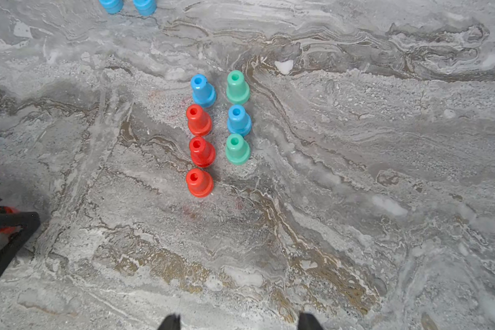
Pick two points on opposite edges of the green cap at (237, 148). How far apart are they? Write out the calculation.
True span ~ 3.0 cm
Endpoints: (237, 134), (237, 164)
Apparent span = 164 - 134 = 30 px
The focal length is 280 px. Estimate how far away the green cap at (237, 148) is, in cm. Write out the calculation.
Distance = focal length * true span / apparent span = 280 * 3.0 / 30 = 28.0 cm
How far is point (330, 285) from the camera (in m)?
0.260
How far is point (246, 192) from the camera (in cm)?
29.1
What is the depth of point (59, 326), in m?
0.274
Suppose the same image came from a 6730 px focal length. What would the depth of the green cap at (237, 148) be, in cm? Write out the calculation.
Distance = focal length * true span / apparent span = 6730 * 3.0 / 30 = 673.0 cm
